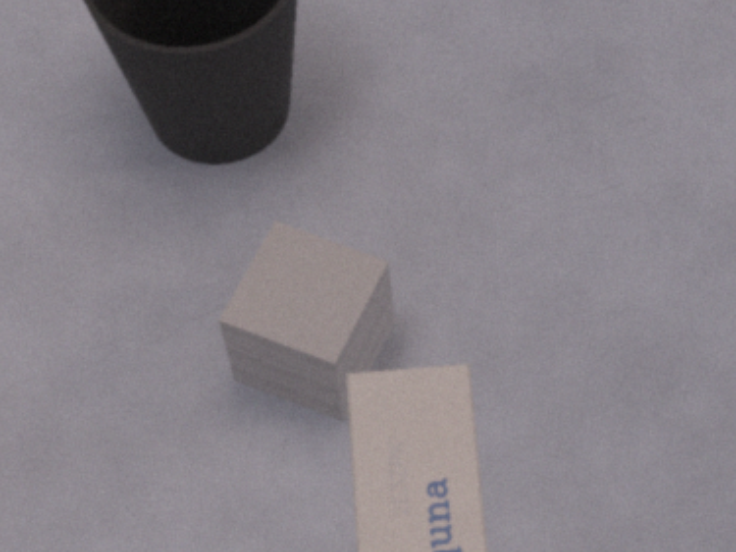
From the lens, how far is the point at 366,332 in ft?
2.519

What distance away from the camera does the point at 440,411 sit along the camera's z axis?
599mm

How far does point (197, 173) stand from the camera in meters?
0.848

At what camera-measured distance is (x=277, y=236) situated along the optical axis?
30.38 inches

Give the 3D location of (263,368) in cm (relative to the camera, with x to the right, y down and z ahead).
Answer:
(-4.0, 3.6, 77.3)

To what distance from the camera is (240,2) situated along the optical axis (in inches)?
33.48

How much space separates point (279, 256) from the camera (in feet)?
2.517

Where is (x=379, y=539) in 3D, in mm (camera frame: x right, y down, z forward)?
(3, 77, 579)

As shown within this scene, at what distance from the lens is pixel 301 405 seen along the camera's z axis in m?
0.788

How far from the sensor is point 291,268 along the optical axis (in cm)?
76.4

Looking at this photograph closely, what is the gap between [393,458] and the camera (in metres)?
0.592

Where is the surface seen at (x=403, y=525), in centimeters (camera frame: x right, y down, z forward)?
(1.0, 7.3, 58.1)
